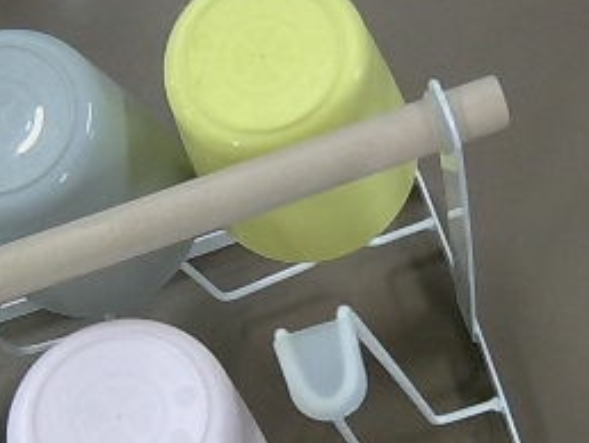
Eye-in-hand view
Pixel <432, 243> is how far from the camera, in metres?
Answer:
0.428
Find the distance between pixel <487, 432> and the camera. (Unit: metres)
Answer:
0.397
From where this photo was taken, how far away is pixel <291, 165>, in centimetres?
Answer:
25.7
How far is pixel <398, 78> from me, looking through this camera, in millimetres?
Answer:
459
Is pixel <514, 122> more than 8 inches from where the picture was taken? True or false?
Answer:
true
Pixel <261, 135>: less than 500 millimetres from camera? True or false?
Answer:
true
